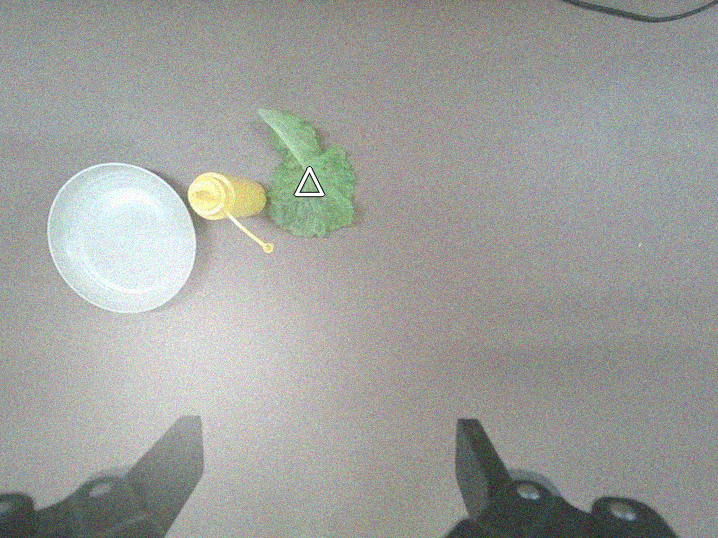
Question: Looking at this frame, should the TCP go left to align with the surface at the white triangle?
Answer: yes

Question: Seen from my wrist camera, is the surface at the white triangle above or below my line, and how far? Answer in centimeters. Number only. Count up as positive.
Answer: 12.8

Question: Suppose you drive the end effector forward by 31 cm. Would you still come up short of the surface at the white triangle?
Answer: yes

